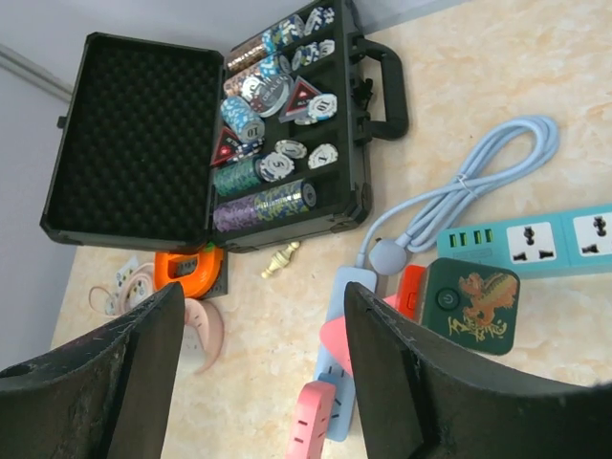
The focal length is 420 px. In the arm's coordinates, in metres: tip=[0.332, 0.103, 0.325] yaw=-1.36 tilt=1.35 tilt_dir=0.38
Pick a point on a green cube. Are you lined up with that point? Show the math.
Green cube: pixel (470, 304)
Spot straight below the gripper: (462, 367)
Gap right in the picture ≈ 0.040 m
Gap up in the picture ≈ 0.024 m
Picture right, in the arm's axes = (cos(yaw), sin(yaw)) = (cos(-1.36), sin(-1.36)) = (0.209, -0.978)
Picture up, in the arm's axes = (-sin(yaw), cos(yaw)) = (0.978, 0.209)
Move = gap right × picture right + gap up × picture up = 0.040 × (0.209, -0.978) + 0.024 × (0.978, 0.209) = (0.032, -0.034) m
Target = tip + move = (0.332, 0.103) + (0.032, -0.034) = (0.364, 0.069) m
Distance to move = √(0.032² + (-0.034)²) = 0.047 m
Lined up (within 0.02 m)? 0.047 ≥ 0.02, so no
